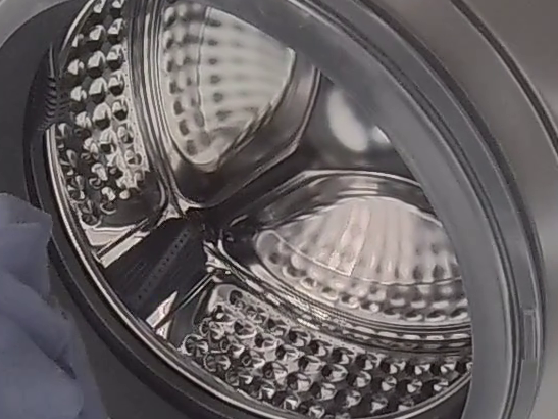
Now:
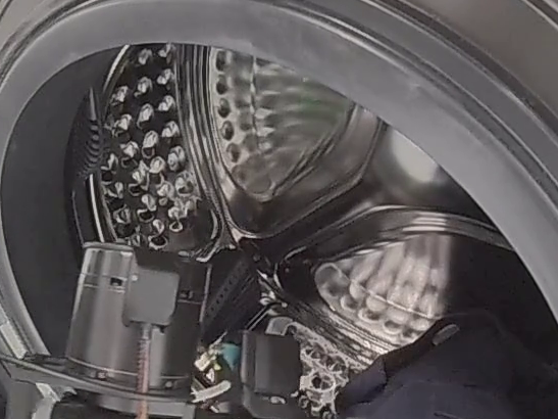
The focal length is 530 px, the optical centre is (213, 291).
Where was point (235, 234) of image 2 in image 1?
[181, 204]
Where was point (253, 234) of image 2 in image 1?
[198, 204]
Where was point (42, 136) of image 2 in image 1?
[6, 89]
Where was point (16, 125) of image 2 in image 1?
out of view
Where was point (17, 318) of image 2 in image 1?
out of view
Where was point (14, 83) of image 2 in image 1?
out of view
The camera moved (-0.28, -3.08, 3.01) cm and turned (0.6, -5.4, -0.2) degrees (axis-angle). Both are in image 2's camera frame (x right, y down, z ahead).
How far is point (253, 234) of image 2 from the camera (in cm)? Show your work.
In image 1: (198, 204)
Lens distortion: small
Without the rotation = (198, 204) rotated by (-0.6, 5.4, 0.2) degrees = (248, 210)
Parallax in y = 210 - 234 = -24 px
Pixels from centre = 210 - 291 = -81 px
Depth = (focal length × move down - pixels from centre × move ahead) / parallax = (530 × (-3.08) - (-81) × 3.01) / (-24) = (-1632.4 - (-243.81)) / (-24) = -1388.59 / (-24) = 57.9 cm
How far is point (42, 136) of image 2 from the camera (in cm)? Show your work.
In image 1: (6, 89)
Lens distortion: too large to triangulate
Depth by eye ≈ 24.1 cm
